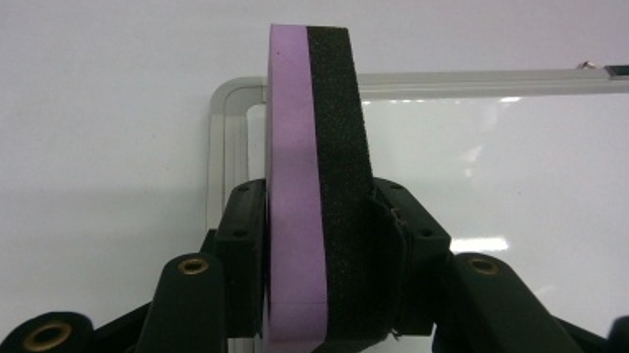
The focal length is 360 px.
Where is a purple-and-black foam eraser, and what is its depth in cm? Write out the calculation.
Pixel: (316, 197)
Opposite edges: (267, 191), (371, 193)
Size in pixels = √((371 − 267)² + (193 − 191)²) = 104 px
Real size ≈ 2.5 cm
Distance from the camera = focal length × real size ÷ size in pixels = 360 × 2.5 ÷ 104 = 8.7 cm
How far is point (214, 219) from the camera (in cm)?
14.2
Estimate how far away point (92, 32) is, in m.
0.21
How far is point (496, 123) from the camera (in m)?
0.17
